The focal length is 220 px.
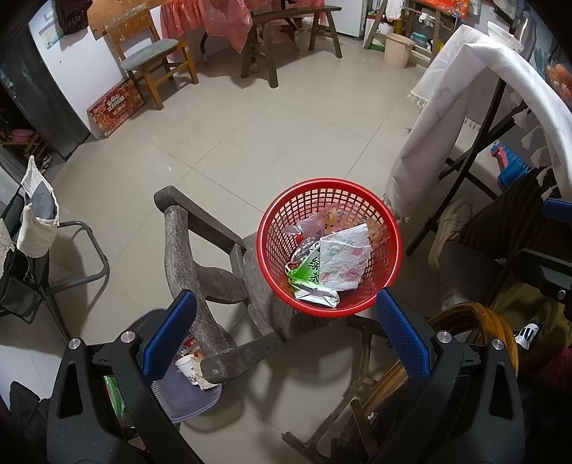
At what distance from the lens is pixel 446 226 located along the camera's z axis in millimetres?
462

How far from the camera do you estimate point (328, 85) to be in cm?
103.4

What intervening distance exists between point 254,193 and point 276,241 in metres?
0.470

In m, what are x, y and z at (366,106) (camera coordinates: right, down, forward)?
(0.404, -0.630, 0.946)

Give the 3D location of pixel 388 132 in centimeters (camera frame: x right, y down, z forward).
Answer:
(46.2, -44.6, 86.3)

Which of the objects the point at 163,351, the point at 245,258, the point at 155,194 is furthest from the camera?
the point at 245,258

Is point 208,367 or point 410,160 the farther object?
point 410,160

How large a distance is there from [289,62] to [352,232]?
57.46 inches

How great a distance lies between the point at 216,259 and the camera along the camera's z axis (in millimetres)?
668

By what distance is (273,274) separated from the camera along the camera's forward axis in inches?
10.35

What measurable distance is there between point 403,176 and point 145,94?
1.746 m

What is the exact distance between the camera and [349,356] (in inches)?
20.91

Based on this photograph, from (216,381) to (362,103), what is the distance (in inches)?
47.67

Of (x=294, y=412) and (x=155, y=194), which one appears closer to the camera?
(x=155, y=194)

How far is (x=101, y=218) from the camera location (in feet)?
2.463

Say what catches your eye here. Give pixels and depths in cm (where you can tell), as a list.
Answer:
- paper cup (188, 368): 44.8 cm
- floral white wrapper (341, 261): 28.2 cm
- green-and-white packet (307, 275)
- old wooden chair (182, 246): 21.1 cm
- grey mesh bin (190, 389)
- red mesh basket (390, 228)

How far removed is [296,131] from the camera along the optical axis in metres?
0.874

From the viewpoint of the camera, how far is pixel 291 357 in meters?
0.541
